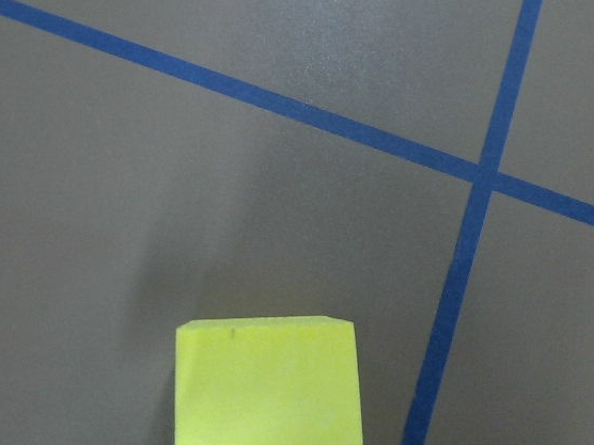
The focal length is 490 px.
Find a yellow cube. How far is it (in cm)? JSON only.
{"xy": [265, 380], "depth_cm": 16.1}
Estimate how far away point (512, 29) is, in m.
0.26
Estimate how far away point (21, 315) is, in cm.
21.9
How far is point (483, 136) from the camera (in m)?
0.24
